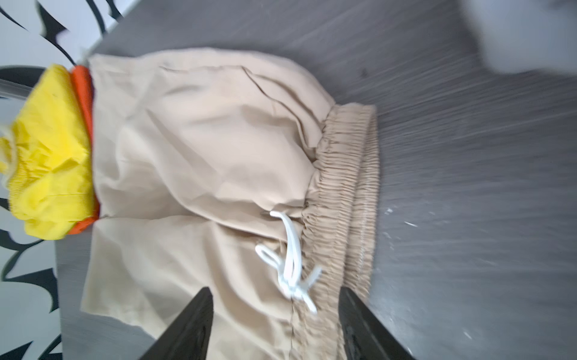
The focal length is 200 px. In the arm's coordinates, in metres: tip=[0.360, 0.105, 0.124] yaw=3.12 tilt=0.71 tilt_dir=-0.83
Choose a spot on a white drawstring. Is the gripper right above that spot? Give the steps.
White drawstring: at (290, 265)
Spot straight below the gripper: (327, 247)
Offset right in the picture ≈ -0.023 m
Offset up in the picture ≈ -0.009 m
Picture right, in the arm's axes = (cos(yaw), sin(yaw)) = (cos(3.12), sin(3.12)) = (-1.000, 0.022)
Picture up, in the arm's axes = (-sin(yaw), cos(yaw)) = (-0.022, -1.000)
Move = offset right · picture right + offset up · picture up = -0.023 · (-1.000, 0.022) + (-0.009) · (-0.022, -1.000) = (0.023, 0.008) m
Goal = tip + move = (0.360, 0.105) + (0.023, 0.008) = (0.383, 0.113) m
Length of the move = √(0.023² + 0.008²) = 0.024 m
Lined up (within 0.02 m)? 0.024 ≥ 0.02, so no
